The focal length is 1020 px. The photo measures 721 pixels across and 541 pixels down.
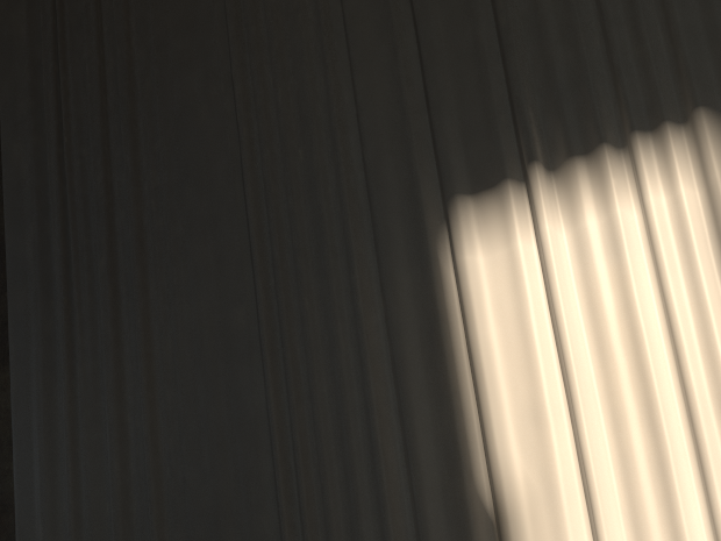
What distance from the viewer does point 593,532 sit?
19.7ft

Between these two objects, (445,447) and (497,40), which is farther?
(497,40)

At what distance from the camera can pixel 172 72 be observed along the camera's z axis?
878 centimetres

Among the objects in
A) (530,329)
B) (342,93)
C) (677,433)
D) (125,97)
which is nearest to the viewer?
(677,433)

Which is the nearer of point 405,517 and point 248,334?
point 405,517

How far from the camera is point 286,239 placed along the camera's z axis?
7.74 meters

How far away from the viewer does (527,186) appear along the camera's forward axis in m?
6.96

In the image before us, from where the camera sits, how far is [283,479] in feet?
23.0

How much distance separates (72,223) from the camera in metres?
8.79

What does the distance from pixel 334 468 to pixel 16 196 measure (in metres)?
4.23

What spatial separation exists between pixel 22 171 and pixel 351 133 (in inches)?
132

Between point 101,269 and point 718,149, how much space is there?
4759 mm

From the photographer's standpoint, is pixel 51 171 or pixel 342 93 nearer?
pixel 342 93

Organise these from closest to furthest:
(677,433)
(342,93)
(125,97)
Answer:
1. (677,433)
2. (342,93)
3. (125,97)

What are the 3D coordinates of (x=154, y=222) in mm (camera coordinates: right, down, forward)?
(-1667, -377, 8382)

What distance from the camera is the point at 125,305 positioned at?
329 inches

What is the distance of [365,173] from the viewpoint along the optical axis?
25.0 ft

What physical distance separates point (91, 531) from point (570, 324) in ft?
13.1

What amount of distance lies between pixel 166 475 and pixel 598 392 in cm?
330

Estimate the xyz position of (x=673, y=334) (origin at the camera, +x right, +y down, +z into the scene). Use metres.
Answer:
(1.84, 0.38, 6.13)

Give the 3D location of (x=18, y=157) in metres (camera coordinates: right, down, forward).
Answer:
(-3.09, -1.00, 9.41)

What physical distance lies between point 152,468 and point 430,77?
137 inches

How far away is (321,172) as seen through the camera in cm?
771
